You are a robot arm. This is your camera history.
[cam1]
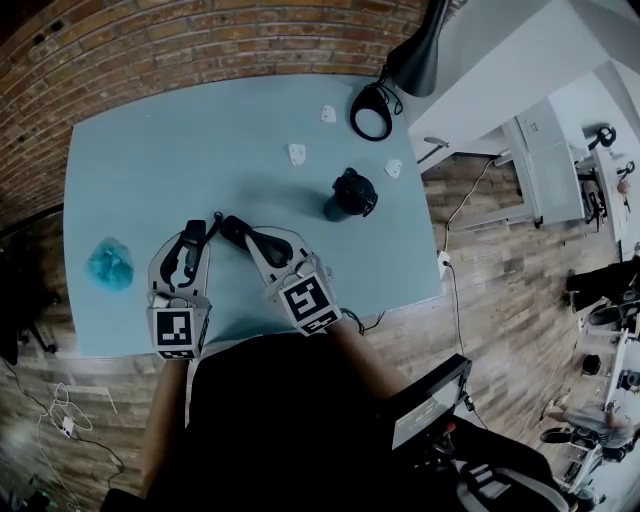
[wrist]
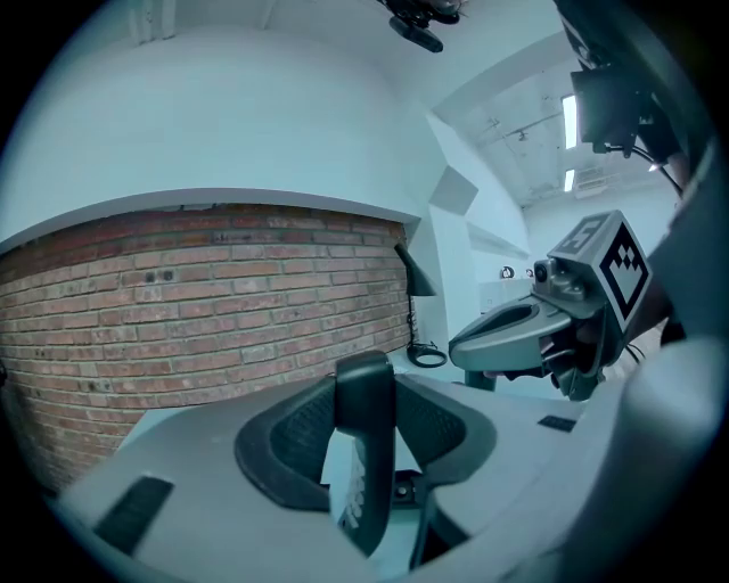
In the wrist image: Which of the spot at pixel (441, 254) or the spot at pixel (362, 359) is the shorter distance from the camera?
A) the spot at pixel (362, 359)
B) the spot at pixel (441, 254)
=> A)
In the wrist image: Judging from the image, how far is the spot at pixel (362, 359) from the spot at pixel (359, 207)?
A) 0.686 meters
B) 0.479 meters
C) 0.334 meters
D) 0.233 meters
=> A)
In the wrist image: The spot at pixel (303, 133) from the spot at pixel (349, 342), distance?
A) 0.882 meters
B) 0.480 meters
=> A)
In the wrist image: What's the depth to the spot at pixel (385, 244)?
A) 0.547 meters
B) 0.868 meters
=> B)
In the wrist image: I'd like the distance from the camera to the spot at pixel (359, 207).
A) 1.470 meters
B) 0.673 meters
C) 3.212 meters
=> B)
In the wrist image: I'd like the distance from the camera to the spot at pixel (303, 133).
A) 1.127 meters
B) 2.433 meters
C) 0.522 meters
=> C)
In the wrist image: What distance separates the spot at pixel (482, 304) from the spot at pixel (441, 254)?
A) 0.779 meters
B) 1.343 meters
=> A)
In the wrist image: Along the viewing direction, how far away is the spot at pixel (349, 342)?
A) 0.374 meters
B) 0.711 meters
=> B)
